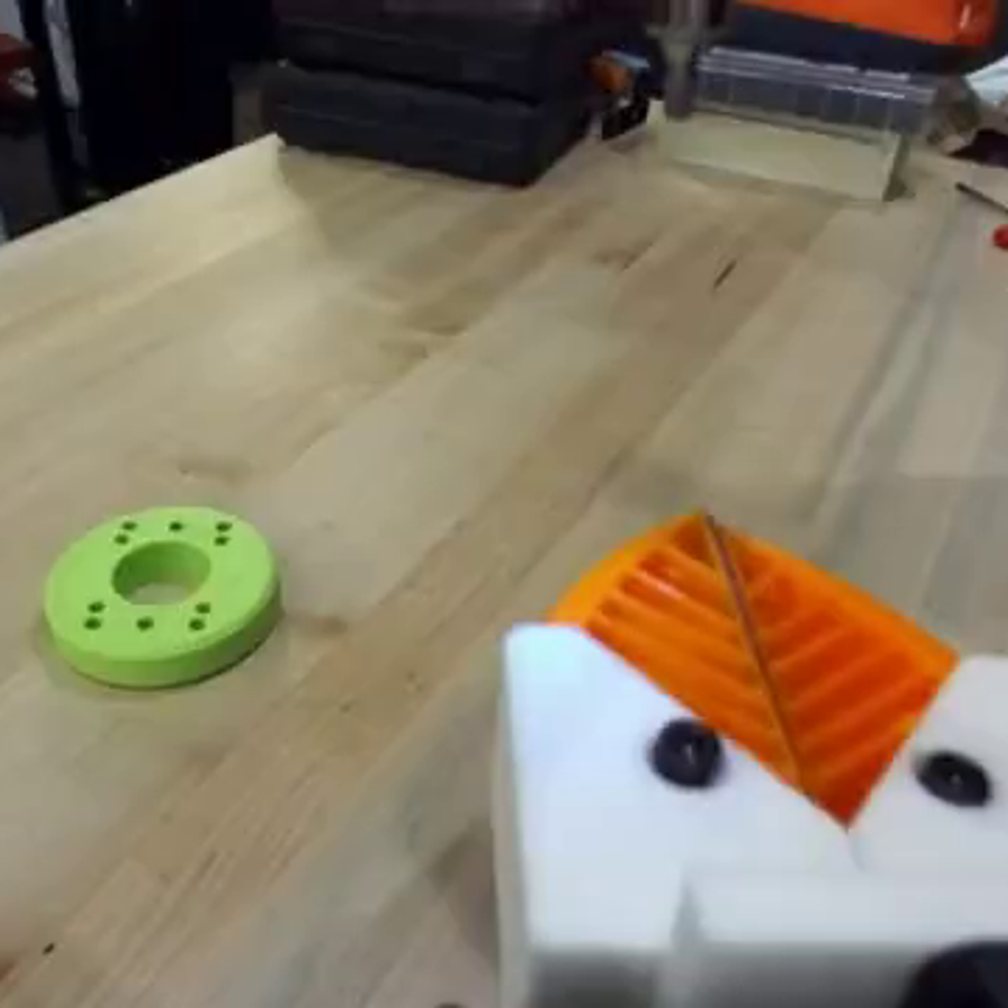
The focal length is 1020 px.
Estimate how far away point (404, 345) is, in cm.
59.3
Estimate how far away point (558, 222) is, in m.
0.746
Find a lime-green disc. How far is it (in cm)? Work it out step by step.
Position in the image: (166, 586)
Edge pixels: (45, 612), (275, 583)
Size in pixels = sqrt((275 - 45)^2 + (612 - 583)^2) = 232 px
Physical size: about 8.6 cm
Distance from the camera = focal length * physical size / size in pixels = 1020 * 8.6 / 232 = 37.8 cm
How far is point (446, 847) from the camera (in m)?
0.329
